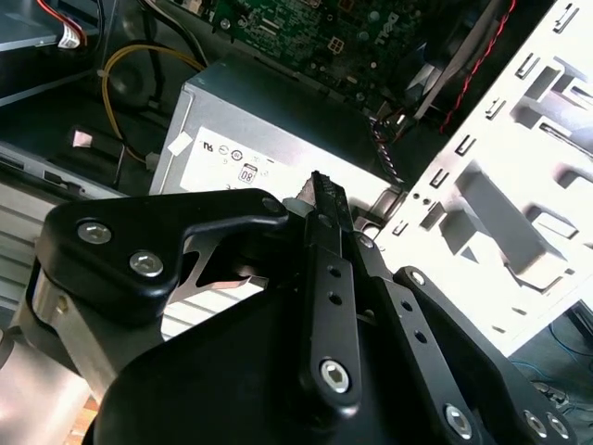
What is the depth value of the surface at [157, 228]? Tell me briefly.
It's roughly 8.5 centimeters from the lens.
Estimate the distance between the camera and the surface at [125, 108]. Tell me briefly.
35.0 centimeters, roughly.
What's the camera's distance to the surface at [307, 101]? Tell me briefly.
29.2 centimeters.
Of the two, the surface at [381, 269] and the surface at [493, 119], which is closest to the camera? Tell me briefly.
The surface at [381, 269] is closer to the camera.
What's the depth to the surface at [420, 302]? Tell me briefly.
Roughly 10.8 centimeters from the viewpoint.
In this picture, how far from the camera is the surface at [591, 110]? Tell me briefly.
Depth: 33.8 centimeters.
